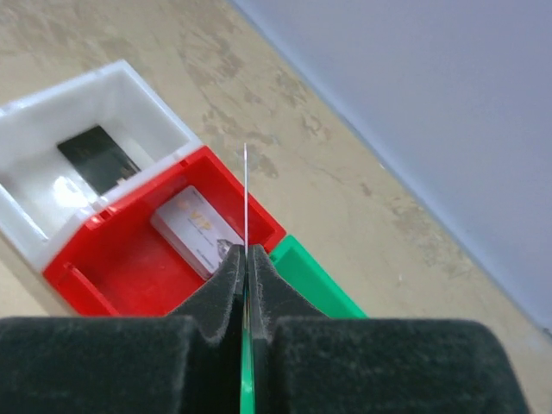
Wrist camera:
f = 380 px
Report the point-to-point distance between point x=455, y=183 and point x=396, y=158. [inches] 3.8
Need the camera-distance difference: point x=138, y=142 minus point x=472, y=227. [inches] -8.1
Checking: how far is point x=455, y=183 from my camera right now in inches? 23.6
